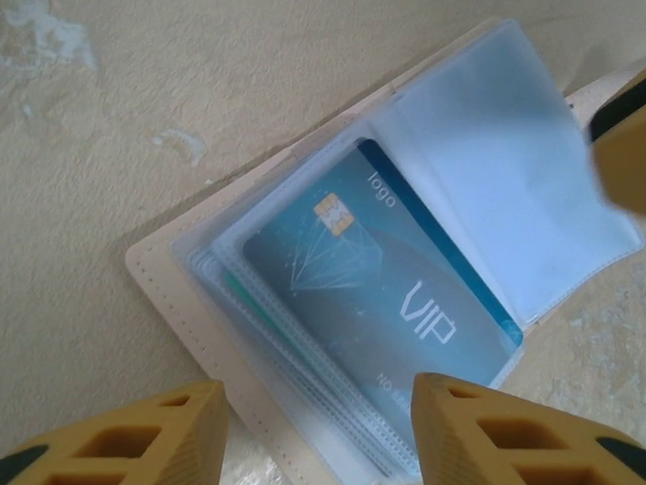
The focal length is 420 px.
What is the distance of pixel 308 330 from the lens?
0.397 feet

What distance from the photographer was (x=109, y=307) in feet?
0.368

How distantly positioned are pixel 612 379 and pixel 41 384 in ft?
0.676

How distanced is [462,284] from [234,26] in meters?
0.110

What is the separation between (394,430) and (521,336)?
5.4 cm

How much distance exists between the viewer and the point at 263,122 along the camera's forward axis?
131 millimetres

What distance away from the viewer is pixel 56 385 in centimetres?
10.7

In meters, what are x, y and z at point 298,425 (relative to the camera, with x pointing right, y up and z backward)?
(-0.007, -0.056, -0.127)

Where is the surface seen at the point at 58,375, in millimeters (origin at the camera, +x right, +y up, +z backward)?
(-70, -35, -107)

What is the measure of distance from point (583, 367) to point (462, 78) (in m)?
0.124

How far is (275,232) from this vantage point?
0.118 metres

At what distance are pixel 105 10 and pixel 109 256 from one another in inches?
2.80

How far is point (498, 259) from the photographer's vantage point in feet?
0.499

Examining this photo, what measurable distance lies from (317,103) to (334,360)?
82mm

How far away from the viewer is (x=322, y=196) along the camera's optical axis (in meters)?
0.123

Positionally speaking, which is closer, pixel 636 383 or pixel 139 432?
pixel 139 432

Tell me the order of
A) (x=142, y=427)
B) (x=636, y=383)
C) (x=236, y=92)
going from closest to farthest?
(x=142, y=427)
(x=236, y=92)
(x=636, y=383)

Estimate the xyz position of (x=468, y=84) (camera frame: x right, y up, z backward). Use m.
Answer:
(0.053, 0.057, -0.151)

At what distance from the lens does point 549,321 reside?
165 mm

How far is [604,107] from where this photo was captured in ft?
0.333

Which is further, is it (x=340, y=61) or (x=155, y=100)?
(x=340, y=61)

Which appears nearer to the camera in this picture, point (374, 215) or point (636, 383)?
point (374, 215)

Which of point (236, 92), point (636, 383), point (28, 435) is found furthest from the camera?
point (636, 383)
